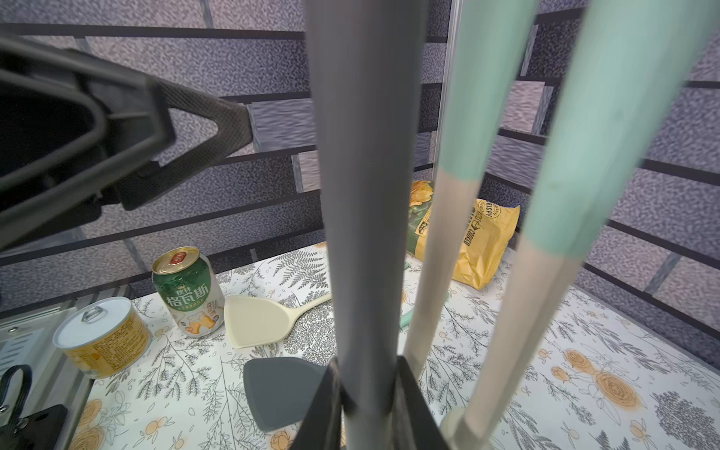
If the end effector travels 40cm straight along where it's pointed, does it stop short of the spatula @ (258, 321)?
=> No
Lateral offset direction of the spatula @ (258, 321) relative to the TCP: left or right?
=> Left
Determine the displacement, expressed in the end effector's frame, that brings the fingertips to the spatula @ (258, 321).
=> Left 15.1cm, down 18.4cm, forward 20.1cm
